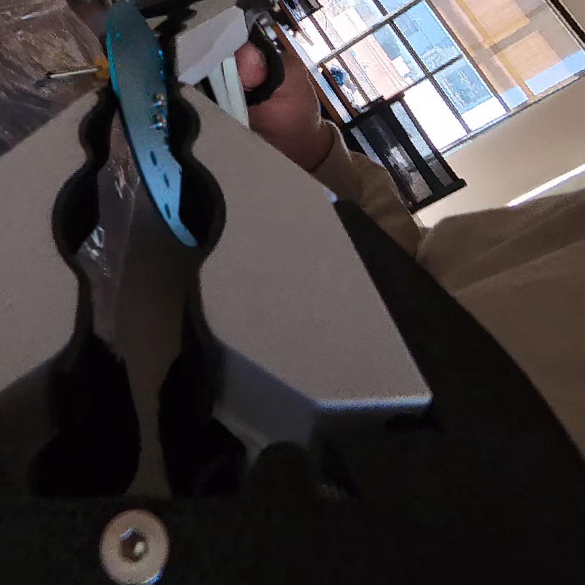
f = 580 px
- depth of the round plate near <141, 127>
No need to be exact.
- I'd say 141 mm.
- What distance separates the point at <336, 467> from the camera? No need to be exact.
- I'd say 72 mm.
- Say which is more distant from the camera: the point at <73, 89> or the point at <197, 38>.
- The point at <73, 89> is the farther one.
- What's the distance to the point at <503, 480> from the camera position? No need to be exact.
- About 72 mm from the camera.
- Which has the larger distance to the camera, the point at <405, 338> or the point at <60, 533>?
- I think the point at <405, 338>.
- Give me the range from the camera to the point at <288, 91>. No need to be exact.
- Roughly 323 mm.
